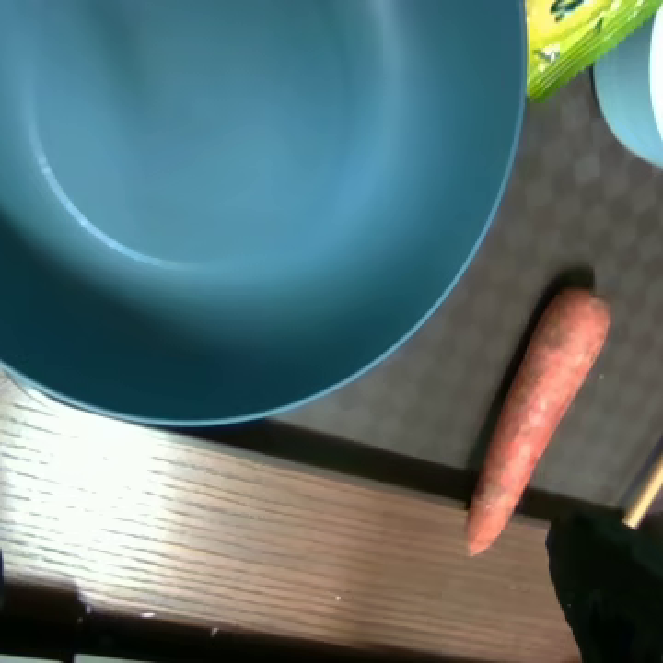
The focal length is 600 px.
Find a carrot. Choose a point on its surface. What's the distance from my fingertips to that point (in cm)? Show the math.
Where the fingertips would meet: at (263, 544), depth ≈ 9.5 cm
Carrot: at (569, 334), depth ≈ 26.0 cm
Ahead = object depth − fingertip depth = 26.0 − 9.5 = 16.5 cm
Right of the fingertips ≈ 13.2 cm
Down from the fingertips ≈ -3.3 cm
Straight-line distance = √(ahead² + right² + down²) = √(16.5² + 13.2² + (-3.3)²) = 21.4 cm
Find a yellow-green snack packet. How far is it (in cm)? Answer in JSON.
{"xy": [579, 28], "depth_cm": 20.2}
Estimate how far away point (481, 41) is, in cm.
19.7
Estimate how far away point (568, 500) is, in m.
0.328
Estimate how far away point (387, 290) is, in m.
0.226
